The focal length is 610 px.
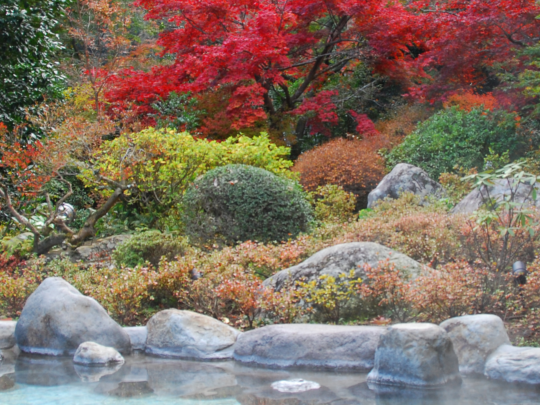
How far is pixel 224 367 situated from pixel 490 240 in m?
3.00

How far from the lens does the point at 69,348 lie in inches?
226

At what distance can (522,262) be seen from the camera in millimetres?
5853

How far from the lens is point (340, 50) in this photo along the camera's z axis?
13286 mm

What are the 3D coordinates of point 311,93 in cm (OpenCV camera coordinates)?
(96, -253, 1402)

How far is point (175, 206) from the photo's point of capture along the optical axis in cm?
962

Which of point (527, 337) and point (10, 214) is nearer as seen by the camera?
point (527, 337)

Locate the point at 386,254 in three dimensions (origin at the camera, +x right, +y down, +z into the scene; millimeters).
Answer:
(1197, 534, 6248)

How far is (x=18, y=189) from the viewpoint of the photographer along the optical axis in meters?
9.14

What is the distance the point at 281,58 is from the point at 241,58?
125 cm

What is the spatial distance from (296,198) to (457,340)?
152 inches

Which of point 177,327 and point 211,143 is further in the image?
point 211,143

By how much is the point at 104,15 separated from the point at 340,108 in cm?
753

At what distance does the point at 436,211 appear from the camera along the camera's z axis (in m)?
8.27

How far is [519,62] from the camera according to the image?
36.9 ft

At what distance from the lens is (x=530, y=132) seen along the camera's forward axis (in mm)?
10811

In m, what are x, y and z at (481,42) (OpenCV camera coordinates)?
(4.17, -3.15, 11.78)

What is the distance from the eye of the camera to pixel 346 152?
11.0 meters

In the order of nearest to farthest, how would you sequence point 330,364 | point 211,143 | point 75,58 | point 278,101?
point 330,364 < point 211,143 < point 278,101 < point 75,58

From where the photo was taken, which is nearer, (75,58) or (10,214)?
(10,214)

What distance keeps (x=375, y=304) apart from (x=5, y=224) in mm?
7565

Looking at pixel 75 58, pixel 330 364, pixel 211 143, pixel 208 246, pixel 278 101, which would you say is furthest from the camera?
pixel 75 58

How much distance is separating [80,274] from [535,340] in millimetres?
5121
